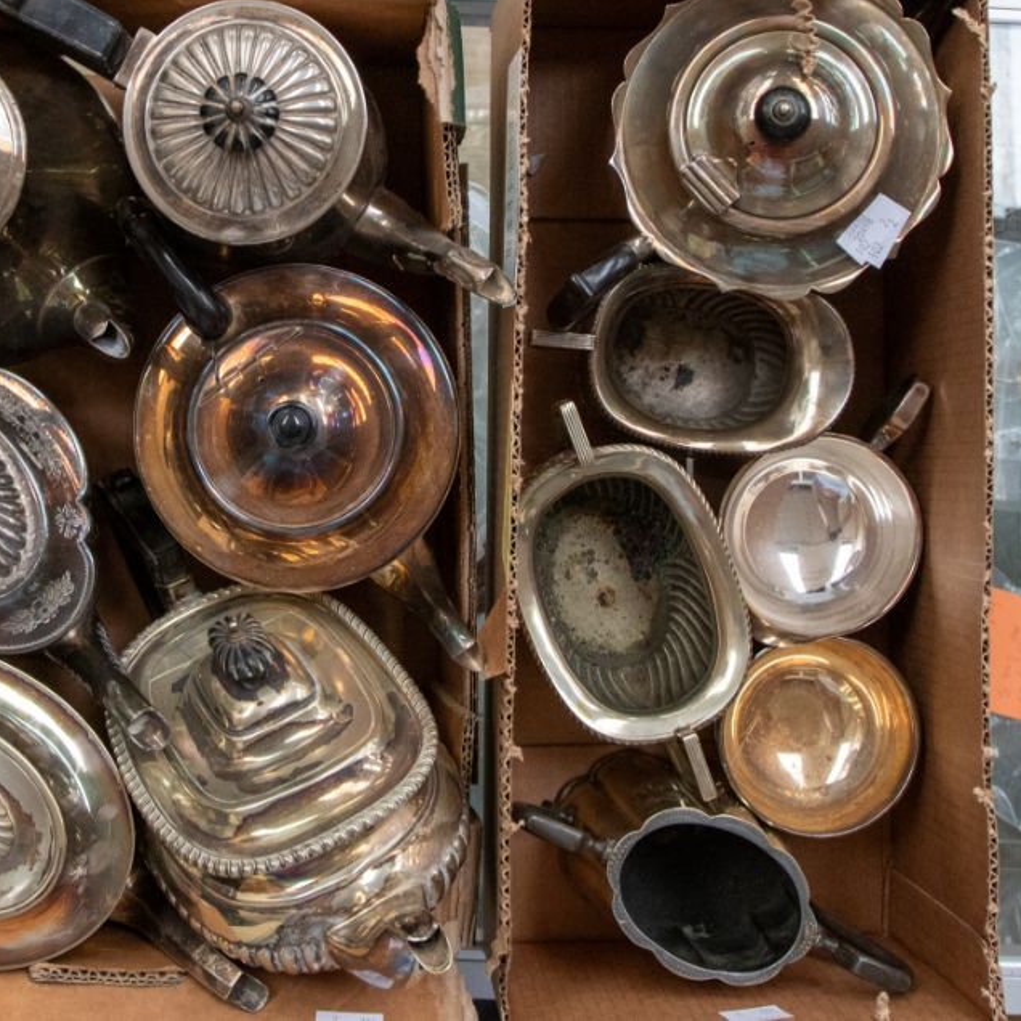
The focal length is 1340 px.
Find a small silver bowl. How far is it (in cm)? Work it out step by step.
Pixel: (630, 594)
Opposite edges: (562, 405), (703, 797)
Span in the image = sqrt((703 - 562)^2 + (797 - 405)^2) = 417 px
Real span ≈ 17.1 cm
Distance = focal length * real span / span in the image = 1340 * 17.1 / 417 = 54.9 cm
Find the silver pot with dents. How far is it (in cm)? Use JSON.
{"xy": [243, 130], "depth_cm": 45.5}
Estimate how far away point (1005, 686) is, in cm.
54.5
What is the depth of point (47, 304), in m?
0.502
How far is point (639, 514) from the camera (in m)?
0.568
